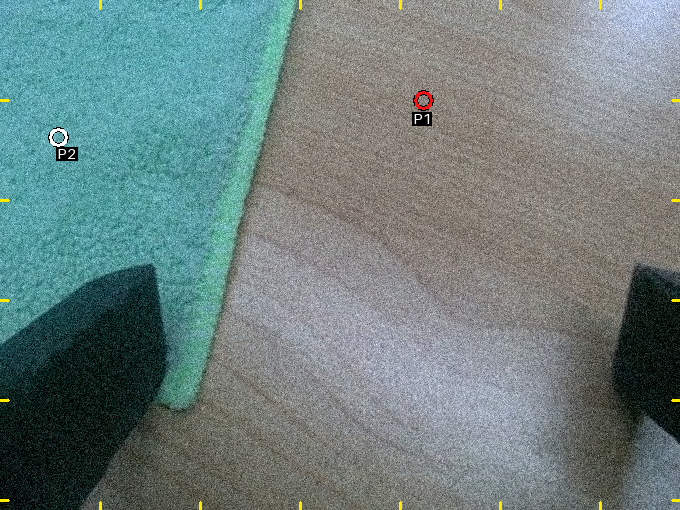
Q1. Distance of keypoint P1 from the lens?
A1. 12.9 cm

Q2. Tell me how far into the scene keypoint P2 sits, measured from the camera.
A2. 11.1 cm

